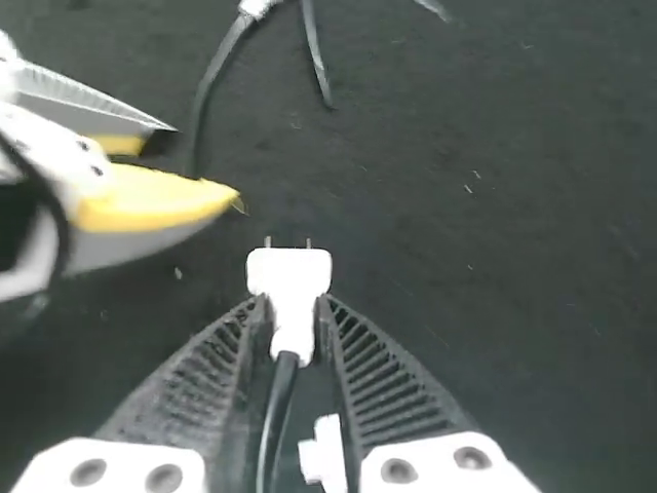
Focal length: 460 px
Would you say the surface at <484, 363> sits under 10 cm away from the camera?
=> No
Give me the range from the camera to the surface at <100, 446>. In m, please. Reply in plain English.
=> Along the camera's viewing axis, the surface at <100, 446> is 0.076 m out.
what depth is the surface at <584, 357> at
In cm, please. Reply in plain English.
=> Looking through the camera, the surface at <584, 357> is about 21.0 cm away.
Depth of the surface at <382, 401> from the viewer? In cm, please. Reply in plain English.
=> Measured from the camera, the surface at <382, 401> is 9.0 cm away.
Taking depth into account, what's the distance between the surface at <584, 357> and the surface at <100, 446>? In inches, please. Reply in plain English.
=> Taking depth into account, the surface at <584, 357> and the surface at <100, 446> are 8.1 in apart.
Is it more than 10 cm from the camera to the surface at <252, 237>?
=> Yes
